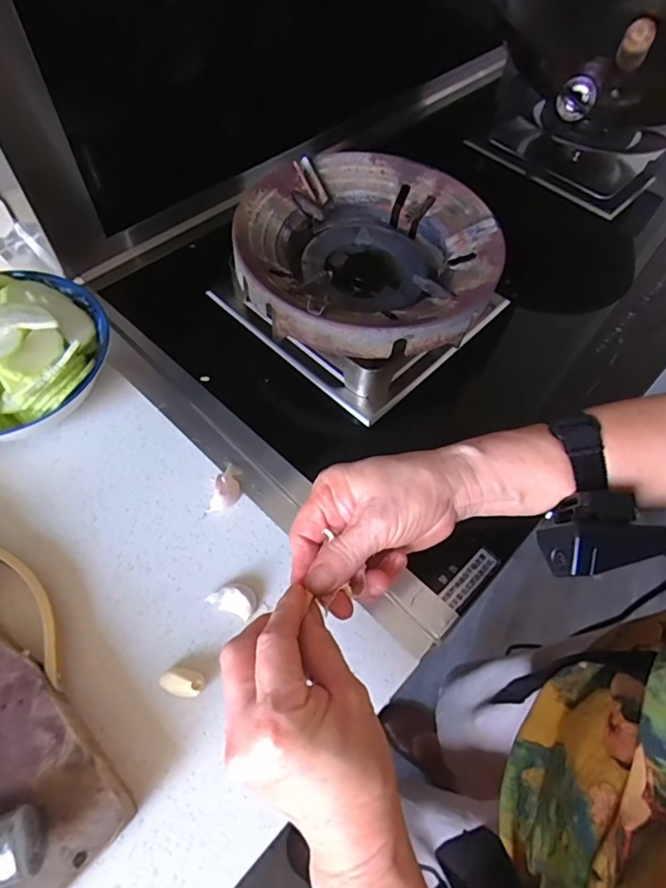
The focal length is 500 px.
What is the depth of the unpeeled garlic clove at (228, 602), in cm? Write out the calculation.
Opposite edges: (210, 594), (254, 614)
Actual size ≈ 3.5 cm
Apparent size = √((254 - 210)² + (614 - 594)²) = 48 px
Distance = focal length × actual size / apparent size = 500 × 3.5 / 48 = 36.5 cm
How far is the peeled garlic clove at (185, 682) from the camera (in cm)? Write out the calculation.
Opposite edges: (159, 682), (205, 682)
Actual size ≈ 3.1 cm
Apparent size = 205 - 159 = 46 px
Distance = focal length × actual size / apparent size = 500 × 3.1 / 46 = 33.7 cm
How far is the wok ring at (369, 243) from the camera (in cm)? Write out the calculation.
Opposite edges: (232, 255), (506, 255)
Actual size ≈ 27.3 cm
Apparent size = 506 - 232 = 274 px
Distance = focal length × actual size / apparent size = 500 × 27.3 / 274 = 49.8 cm
